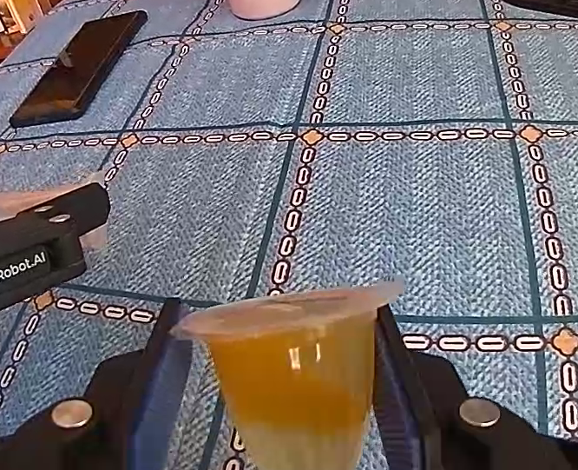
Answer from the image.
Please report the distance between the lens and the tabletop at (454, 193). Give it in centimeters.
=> 25.6cm
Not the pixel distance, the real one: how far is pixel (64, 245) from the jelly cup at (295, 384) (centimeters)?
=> 9.1cm
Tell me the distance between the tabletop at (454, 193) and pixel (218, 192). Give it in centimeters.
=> 12.6cm
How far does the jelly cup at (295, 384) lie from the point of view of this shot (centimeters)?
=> 10.3cm
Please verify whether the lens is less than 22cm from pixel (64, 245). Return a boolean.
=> true
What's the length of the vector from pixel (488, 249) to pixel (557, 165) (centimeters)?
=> 6.9cm
